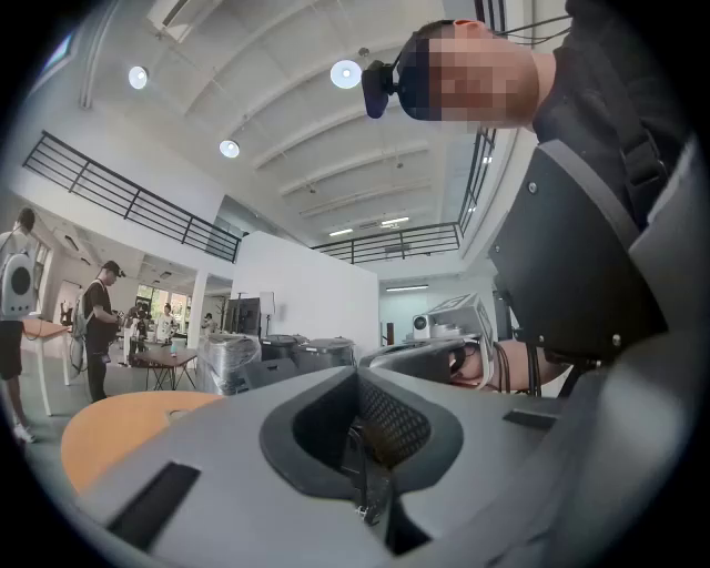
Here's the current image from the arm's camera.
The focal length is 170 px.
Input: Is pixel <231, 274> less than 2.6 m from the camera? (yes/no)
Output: No.
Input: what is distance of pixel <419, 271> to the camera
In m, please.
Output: ~4.14 m.
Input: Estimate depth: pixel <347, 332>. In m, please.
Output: ~2.82 m.
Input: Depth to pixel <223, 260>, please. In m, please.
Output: ~4.29 m.
